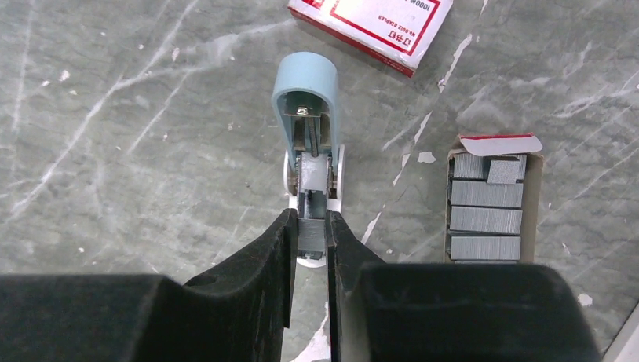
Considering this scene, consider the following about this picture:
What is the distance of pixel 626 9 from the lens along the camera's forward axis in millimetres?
155

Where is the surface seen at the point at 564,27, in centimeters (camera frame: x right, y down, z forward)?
(11.8, -7.4, 15.9)

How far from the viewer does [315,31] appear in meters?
0.173

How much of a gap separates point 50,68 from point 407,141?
8.04 inches

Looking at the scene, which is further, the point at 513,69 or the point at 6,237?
the point at 6,237

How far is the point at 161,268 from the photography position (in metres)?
0.202

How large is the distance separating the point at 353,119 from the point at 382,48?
38 millimetres

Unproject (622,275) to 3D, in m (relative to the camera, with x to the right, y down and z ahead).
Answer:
(0.156, 0.049, 0.171)

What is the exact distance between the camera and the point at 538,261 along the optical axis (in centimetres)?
17.6

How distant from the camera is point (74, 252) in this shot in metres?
0.208

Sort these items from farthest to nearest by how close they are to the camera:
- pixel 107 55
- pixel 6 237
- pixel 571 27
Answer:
1. pixel 6 237
2. pixel 107 55
3. pixel 571 27

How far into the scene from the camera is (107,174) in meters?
0.198

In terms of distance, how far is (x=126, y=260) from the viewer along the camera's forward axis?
0.671ft

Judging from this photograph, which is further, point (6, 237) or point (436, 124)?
point (6, 237)

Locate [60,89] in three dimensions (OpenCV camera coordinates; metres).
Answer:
(-0.148, -0.052, 0.195)

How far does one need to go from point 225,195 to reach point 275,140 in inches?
1.65

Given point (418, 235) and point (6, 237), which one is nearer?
point (418, 235)

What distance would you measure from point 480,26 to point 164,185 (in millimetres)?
187

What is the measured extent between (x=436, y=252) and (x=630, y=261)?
0.319 ft

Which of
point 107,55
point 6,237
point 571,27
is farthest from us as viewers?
point 6,237

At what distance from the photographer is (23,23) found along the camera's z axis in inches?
7.56

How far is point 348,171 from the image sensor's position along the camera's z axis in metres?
0.181

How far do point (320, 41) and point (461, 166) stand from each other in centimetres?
9.5
